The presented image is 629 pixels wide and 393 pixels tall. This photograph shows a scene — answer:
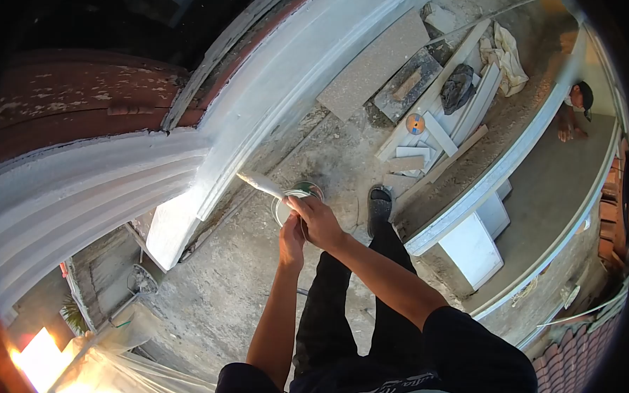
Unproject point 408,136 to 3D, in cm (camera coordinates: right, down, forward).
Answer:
(40.7, -26.1, 85.4)

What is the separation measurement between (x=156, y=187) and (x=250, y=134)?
0.238 metres

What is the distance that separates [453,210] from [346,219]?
50.6cm

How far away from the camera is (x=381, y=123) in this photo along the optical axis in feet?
2.888

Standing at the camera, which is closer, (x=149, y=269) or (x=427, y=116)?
(x=427, y=116)

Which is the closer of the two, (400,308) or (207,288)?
(400,308)

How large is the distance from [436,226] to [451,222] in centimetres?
6.9

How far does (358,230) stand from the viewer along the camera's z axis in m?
1.046

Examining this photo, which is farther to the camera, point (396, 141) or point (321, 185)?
point (321, 185)

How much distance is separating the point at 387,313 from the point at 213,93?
672 millimetres

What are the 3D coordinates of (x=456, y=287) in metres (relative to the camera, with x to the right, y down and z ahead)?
(0.866, 0.544, 1.020)

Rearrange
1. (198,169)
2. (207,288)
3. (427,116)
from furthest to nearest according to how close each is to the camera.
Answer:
(207,288), (427,116), (198,169)

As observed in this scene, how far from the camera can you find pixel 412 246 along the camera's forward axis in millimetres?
815

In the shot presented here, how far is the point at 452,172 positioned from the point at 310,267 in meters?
0.876

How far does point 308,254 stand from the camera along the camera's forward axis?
1.132 m

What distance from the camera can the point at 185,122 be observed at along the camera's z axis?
0.344 m

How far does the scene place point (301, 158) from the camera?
973 mm

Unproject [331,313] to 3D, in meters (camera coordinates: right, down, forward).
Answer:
(0.053, 0.352, 0.579)

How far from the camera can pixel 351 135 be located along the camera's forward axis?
3.004 ft

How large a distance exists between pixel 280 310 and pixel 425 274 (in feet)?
3.365

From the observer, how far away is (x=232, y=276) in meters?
1.254

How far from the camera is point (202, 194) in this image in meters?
0.510

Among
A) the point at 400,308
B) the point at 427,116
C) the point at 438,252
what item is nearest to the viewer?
the point at 400,308
